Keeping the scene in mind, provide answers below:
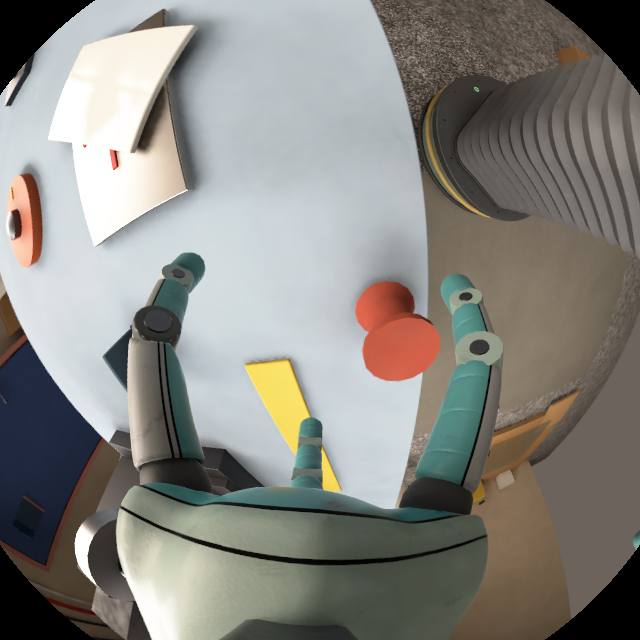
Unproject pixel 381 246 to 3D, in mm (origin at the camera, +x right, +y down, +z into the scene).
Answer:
(47, -56, 169)

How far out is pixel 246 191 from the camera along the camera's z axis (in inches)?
5.92

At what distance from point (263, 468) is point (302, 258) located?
397 mm

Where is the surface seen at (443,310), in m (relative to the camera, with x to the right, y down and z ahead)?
(0.610, -0.047, 1.056)

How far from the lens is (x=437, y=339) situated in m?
0.136

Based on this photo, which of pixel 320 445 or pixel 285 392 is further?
pixel 285 392

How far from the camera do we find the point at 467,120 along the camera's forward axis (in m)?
0.428

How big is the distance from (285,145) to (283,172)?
21 mm

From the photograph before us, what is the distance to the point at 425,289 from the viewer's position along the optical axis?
185 mm

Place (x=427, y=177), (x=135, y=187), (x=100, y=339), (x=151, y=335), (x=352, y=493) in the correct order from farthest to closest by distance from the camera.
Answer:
(x=427, y=177)
(x=352, y=493)
(x=100, y=339)
(x=135, y=187)
(x=151, y=335)

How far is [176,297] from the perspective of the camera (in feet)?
0.264

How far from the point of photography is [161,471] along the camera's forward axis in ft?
0.118

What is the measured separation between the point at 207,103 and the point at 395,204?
0.548 feet

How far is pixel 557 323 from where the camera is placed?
41.45 inches

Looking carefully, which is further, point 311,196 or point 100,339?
point 100,339

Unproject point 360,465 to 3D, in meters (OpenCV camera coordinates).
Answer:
(0.071, 0.254, 0.353)

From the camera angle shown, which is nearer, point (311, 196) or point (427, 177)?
point (311, 196)

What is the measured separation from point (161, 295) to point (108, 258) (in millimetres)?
203

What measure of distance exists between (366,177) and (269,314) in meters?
0.137

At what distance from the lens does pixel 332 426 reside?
11.31 inches

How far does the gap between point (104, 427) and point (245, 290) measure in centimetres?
66.1

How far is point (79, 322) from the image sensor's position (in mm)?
223

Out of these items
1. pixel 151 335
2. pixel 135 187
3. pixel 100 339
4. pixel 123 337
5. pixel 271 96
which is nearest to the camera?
pixel 151 335
